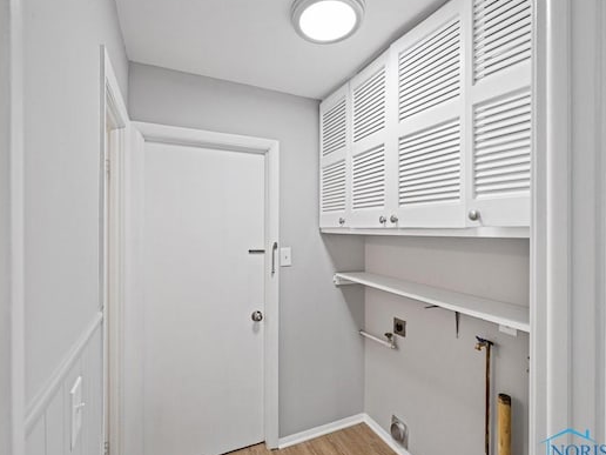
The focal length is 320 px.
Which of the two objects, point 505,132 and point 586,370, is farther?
point 505,132

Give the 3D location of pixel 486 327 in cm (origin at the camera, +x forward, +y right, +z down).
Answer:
(146, 82, 45)

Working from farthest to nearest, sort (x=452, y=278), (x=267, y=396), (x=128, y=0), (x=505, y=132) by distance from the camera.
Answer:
(x=267, y=396)
(x=452, y=278)
(x=128, y=0)
(x=505, y=132)

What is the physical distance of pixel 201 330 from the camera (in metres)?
1.91

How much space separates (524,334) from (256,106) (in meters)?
1.83

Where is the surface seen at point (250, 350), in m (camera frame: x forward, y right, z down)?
(2.03, -0.34, 0.79)

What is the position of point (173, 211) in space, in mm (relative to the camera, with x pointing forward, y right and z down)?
(1842, -752, -93)

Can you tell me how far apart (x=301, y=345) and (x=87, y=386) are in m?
1.47

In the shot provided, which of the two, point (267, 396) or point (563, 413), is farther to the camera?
point (267, 396)

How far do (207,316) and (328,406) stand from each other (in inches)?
41.7

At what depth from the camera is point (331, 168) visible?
6.92 ft

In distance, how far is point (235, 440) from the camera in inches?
77.9

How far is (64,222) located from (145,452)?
1.74 m

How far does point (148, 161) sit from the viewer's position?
179cm

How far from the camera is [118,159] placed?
162 centimetres

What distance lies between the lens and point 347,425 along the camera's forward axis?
224cm

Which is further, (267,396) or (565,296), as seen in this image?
(267,396)

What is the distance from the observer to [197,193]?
1.91 m

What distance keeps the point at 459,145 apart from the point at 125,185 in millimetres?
1563

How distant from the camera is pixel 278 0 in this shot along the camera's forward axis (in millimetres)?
1288

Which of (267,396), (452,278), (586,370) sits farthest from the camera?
(267,396)

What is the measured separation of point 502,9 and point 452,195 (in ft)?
1.96

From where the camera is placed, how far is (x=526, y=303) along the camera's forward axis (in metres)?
1.30
